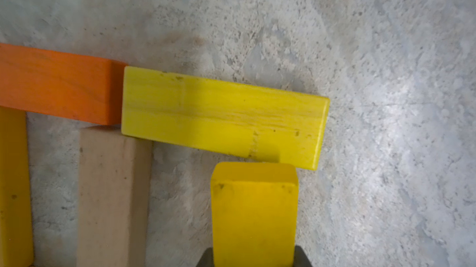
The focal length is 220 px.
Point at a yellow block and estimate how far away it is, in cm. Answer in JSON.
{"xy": [265, 124], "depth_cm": 9.0}
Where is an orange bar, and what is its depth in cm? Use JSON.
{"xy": [61, 84], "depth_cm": 9.9}
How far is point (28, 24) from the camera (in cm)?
10.9
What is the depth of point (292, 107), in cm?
8.8
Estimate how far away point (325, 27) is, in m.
0.097
